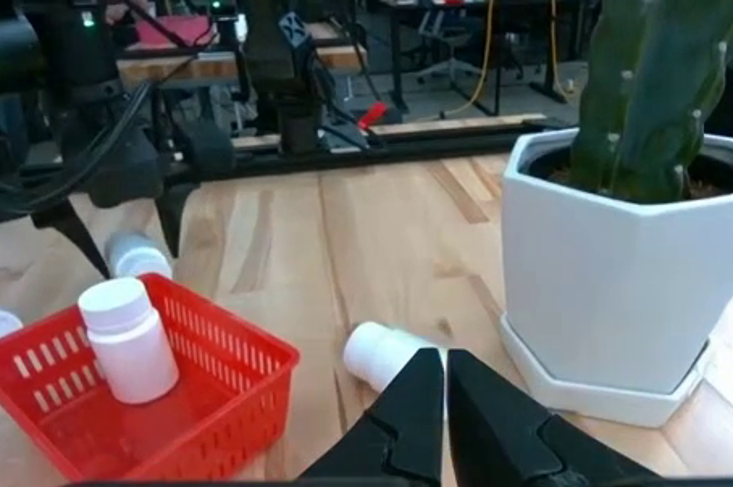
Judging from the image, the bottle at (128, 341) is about 76 mm long.
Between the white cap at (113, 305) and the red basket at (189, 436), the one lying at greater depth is the white cap.
